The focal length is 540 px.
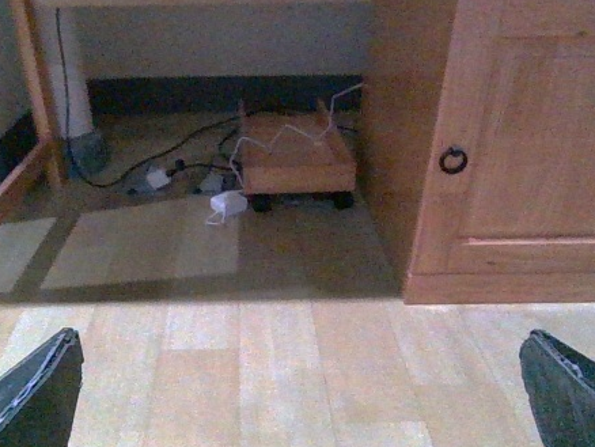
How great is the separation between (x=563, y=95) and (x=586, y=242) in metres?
0.272

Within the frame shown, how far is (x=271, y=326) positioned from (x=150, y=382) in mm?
222

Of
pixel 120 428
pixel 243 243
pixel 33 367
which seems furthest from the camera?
pixel 243 243

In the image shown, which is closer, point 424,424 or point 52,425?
point 52,425

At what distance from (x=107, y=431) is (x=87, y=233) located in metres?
0.537

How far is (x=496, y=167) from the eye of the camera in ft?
2.852

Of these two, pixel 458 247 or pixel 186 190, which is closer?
pixel 458 247

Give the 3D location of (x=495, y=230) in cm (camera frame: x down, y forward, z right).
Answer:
(1.1, 92.5, 32.6)

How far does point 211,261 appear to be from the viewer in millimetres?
1073

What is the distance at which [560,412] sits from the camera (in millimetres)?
92

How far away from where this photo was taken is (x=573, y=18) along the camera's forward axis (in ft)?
2.497

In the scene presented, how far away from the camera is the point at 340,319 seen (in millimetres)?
941

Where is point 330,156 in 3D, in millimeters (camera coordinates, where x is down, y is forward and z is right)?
(-167, 1374, 81)

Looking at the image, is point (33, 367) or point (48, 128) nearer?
point (33, 367)

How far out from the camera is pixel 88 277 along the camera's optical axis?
1.012 meters

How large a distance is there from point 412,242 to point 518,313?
0.231m

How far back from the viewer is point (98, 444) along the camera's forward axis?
699 millimetres

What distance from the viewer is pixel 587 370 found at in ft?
0.293

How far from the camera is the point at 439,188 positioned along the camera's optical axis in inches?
34.65

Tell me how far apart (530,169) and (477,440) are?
418mm

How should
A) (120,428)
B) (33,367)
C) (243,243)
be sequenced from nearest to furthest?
(33,367)
(120,428)
(243,243)

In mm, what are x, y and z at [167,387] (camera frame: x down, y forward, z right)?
(246, 793, -194)

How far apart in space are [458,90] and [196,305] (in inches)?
21.88
